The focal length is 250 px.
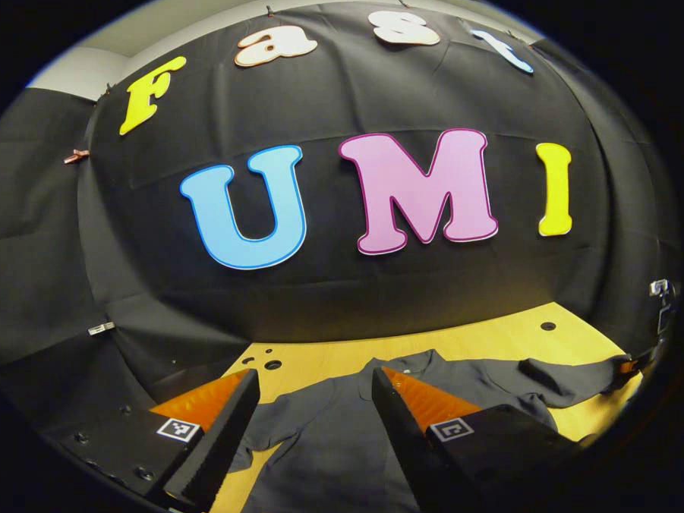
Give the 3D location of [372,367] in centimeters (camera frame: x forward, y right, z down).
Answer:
(53.6, 8.1, 30.7)

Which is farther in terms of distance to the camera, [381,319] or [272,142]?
[381,319]

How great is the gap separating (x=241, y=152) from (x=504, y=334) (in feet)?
2.946

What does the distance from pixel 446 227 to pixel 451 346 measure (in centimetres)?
36.0

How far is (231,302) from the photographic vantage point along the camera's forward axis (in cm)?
65.7

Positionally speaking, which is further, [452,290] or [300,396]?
[452,290]

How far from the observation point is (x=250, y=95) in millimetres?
465

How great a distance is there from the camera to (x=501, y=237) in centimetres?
52.9

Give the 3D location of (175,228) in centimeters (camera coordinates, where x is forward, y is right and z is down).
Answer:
(56.4, -46.4, -9.6)

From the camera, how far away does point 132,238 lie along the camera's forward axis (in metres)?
0.568

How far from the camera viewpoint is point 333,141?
19.72 inches

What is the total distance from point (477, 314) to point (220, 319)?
805mm

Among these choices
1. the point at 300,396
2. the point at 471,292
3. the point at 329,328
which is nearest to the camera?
the point at 300,396

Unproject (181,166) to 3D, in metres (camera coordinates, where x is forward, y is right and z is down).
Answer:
(0.513, -0.425, -0.286)

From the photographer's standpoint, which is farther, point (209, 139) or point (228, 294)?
point (228, 294)

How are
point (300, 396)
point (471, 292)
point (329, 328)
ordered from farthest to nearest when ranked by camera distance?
1. point (329, 328)
2. point (471, 292)
3. point (300, 396)

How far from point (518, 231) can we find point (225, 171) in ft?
2.535

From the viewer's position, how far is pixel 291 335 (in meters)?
0.713

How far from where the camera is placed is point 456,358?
52.2 cm

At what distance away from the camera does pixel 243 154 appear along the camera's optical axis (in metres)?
0.512

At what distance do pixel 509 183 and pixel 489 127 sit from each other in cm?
16.6

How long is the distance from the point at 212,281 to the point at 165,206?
286mm

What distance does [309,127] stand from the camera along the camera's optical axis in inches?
19.43
